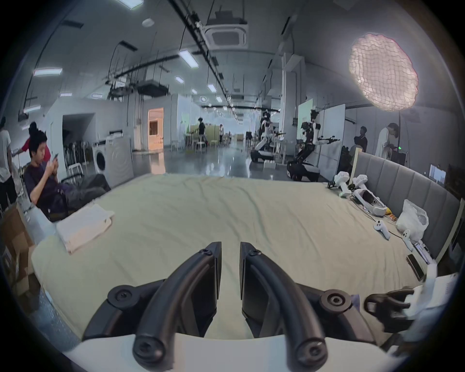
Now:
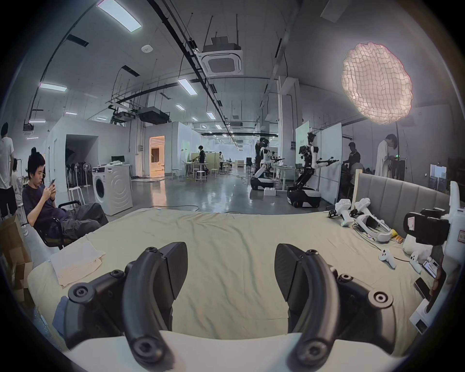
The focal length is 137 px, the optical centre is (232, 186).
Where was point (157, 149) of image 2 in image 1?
[155, 122]
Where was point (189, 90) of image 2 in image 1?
[190, 62]
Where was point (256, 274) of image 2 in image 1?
[265, 225]
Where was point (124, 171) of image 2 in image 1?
[125, 143]
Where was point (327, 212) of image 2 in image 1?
[326, 183]
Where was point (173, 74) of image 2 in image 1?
[174, 46]
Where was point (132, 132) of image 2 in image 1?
[129, 106]
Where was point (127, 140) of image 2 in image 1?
[125, 114]
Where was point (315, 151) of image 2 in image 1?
[317, 128]
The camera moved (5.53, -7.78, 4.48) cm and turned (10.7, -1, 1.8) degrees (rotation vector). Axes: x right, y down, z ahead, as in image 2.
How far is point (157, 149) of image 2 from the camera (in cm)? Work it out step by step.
Match in image 1: (155, 122)
Lens distortion: too large to triangulate
Estimated depth ~ 664.0 cm
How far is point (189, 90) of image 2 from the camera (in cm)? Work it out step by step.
Match in image 1: (190, 62)
Lens distortion: too large to triangulate
Estimated depth ~ 377.6 cm
